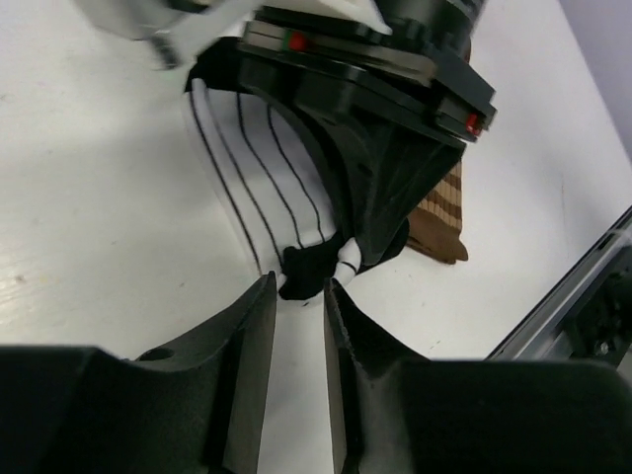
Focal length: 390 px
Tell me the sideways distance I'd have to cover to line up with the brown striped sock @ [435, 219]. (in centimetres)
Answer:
9.0 centimeters right
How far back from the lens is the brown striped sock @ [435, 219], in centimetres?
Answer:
About 27.3 centimeters
